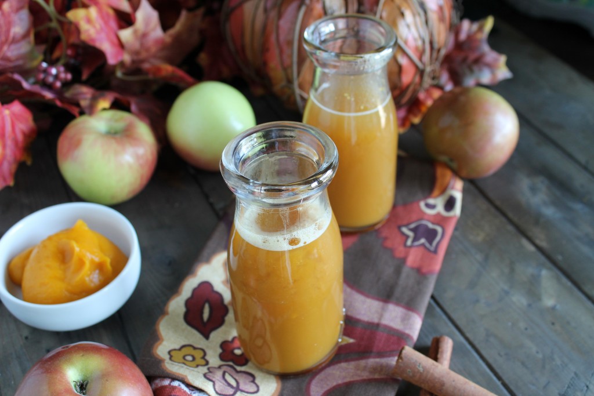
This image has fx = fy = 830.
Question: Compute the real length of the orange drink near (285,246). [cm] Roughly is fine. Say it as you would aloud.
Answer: Thirteen centimetres.

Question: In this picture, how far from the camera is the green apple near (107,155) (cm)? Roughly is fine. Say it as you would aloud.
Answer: Fifty-seven centimetres.

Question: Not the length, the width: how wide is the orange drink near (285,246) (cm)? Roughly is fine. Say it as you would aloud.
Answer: Six centimetres.

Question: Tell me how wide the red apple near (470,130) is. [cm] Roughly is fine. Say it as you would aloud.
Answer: Seven centimetres.

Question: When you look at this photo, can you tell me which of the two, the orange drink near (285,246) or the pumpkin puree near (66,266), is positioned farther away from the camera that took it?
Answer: The pumpkin puree.

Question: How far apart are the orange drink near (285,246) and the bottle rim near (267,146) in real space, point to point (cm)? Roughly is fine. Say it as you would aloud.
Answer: Six centimetres.

